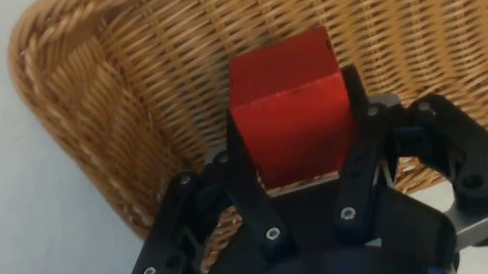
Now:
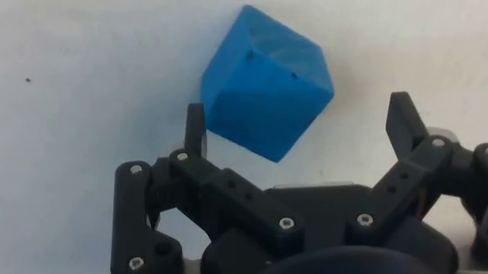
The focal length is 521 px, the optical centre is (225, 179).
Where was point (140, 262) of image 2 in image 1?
moved
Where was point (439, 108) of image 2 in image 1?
out of view
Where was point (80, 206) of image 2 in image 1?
out of view
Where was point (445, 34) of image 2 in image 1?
out of view
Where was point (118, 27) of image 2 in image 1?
out of view
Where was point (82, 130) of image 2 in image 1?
out of view
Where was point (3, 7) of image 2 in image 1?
out of view
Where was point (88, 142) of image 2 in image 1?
out of view
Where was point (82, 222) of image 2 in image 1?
out of view
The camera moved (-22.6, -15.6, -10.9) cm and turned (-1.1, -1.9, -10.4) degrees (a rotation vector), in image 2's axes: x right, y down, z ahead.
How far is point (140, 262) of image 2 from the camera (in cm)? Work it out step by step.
Same point in image 1: it moved, so can't triangulate
Depth ≈ 14.4 cm
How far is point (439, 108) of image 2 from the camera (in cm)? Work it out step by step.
Same point in image 1: out of view, so can't triangulate
Depth ≈ 31.3 cm
